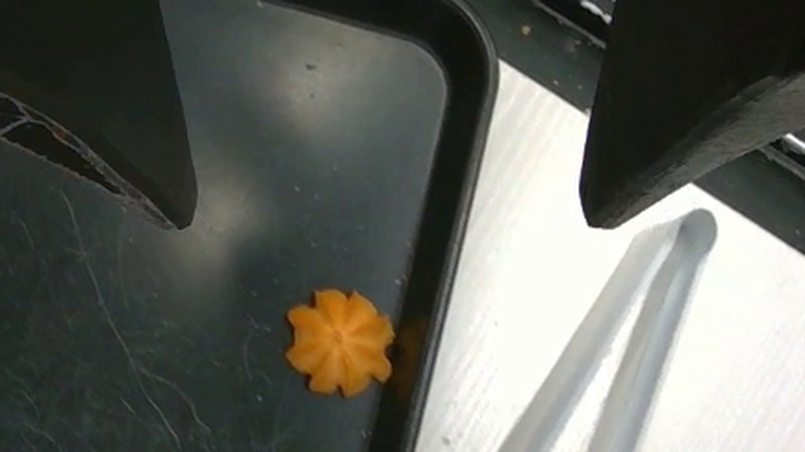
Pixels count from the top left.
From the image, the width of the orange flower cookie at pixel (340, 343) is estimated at 0.04 m.
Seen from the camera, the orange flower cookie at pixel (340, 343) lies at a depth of 0.32 m.
